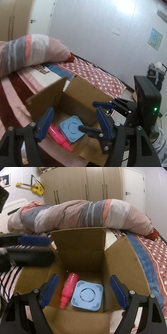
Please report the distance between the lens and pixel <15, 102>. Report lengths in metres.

0.26 metres or so.

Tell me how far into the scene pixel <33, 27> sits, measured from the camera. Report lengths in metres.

It's about 1.69 metres away.

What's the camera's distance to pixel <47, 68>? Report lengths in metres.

Approximately 0.54 metres.

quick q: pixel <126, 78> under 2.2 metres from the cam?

Yep

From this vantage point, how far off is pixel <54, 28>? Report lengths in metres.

I'd say 2.14 metres.

